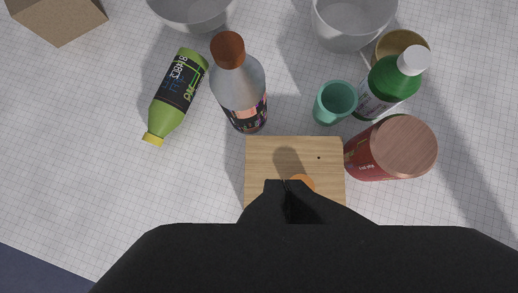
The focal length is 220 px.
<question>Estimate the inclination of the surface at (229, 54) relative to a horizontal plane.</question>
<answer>0 degrees.</answer>
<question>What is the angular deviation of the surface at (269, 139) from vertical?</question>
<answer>90 degrees.</answer>
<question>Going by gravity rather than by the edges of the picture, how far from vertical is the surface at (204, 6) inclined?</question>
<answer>90 degrees.</answer>
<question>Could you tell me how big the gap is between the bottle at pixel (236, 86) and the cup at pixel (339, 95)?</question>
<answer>7.1 cm.</answer>
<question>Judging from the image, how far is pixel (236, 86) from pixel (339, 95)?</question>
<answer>18.9 cm.</answer>
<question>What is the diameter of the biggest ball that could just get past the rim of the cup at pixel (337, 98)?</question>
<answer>4.6 cm.</answer>
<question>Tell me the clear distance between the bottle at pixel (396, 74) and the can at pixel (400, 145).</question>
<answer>2.4 cm.</answer>
